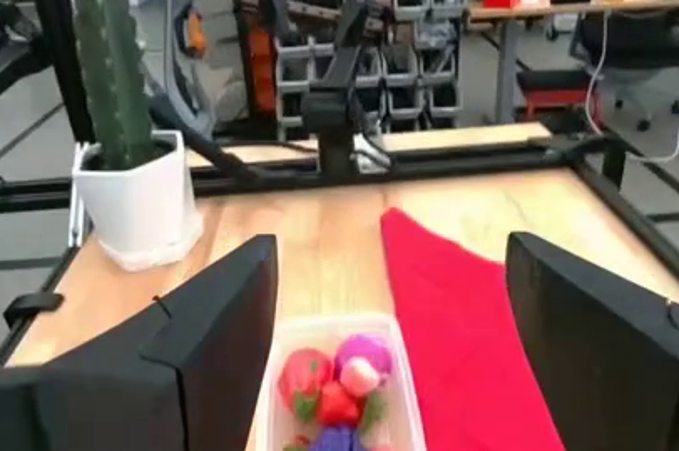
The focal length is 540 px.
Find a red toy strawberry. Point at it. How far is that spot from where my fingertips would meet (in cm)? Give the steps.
Where the fingertips would meet: pixel (391, 255), depth ≈ 10.9 cm
Red toy strawberry: pixel (308, 366), depth ≈ 46.2 cm
Ahead = object depth − fingertip depth = 46.2 − 10.9 = 35.3 cm
Right of the fingertips ≈ -3.6 cm
Down from the fingertips ≈ 15.5 cm
Straight-line distance = √(ahead² + right² + down²) = √(35.3² + (-3.6)² + 15.5²) = 38.7 cm
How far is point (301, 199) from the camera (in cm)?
81.0
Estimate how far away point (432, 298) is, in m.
0.586
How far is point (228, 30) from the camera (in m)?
2.734
